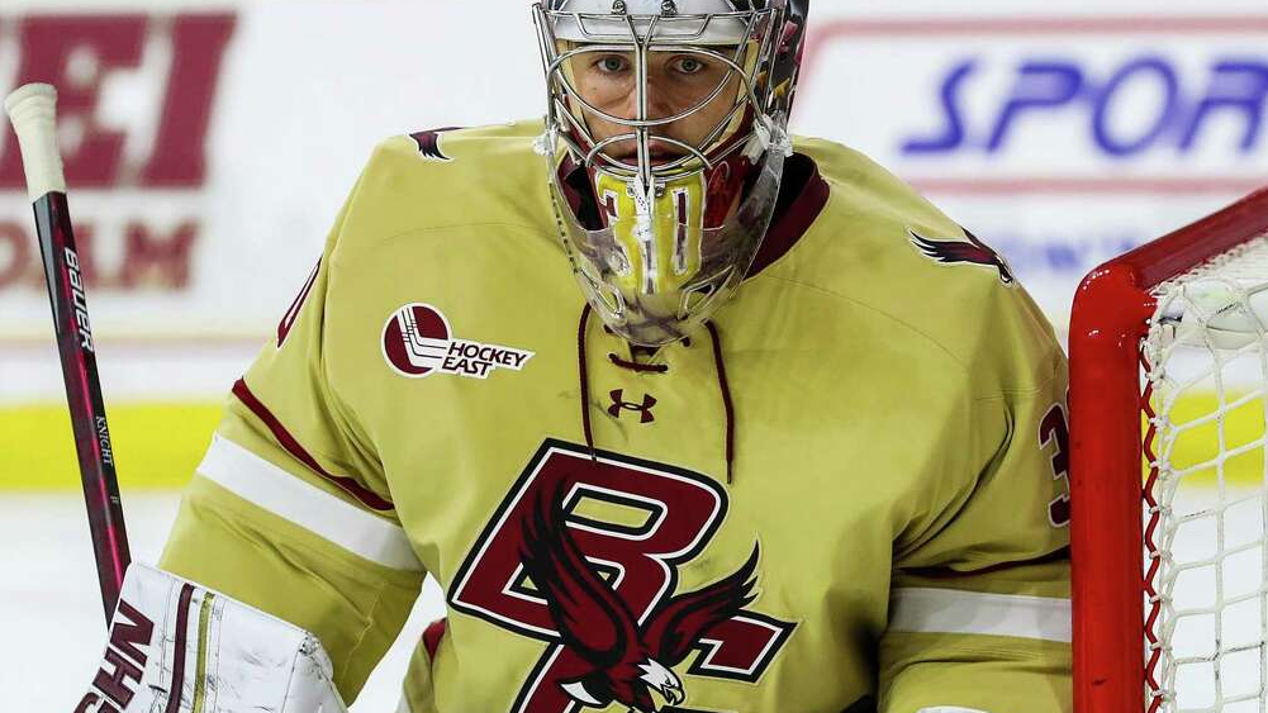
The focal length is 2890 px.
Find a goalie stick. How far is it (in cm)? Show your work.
Position in the image: (72, 331)
Opposite edges: (27, 84), (114, 613)
Apparent span = sqrt((114 - 27)**2 + (613 - 84)**2) = 536 px
True span ~ 40.7 cm
Depth = focal length * true span / apparent span = 2890 * 40.7 / 536 = 219.4 cm
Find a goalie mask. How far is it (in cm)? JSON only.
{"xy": [665, 96], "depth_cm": 196.4}
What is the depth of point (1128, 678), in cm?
188.3
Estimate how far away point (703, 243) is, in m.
1.958
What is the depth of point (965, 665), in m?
2.002
